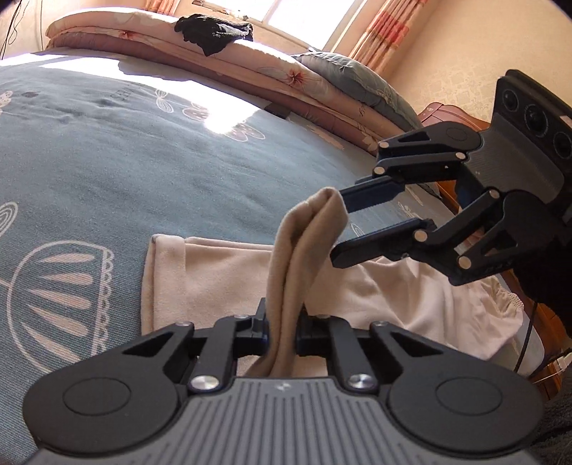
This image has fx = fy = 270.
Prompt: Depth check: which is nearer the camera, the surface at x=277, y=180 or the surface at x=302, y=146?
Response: The surface at x=277, y=180.

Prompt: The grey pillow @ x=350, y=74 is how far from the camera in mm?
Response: 825 millimeters.

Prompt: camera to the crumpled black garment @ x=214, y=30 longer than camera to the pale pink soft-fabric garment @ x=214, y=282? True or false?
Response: True.

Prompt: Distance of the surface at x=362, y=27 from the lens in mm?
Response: 1842 millimeters.

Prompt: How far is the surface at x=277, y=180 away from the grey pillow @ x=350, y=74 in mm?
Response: 738 millimeters.

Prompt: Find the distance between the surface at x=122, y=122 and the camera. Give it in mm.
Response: 293 millimeters.

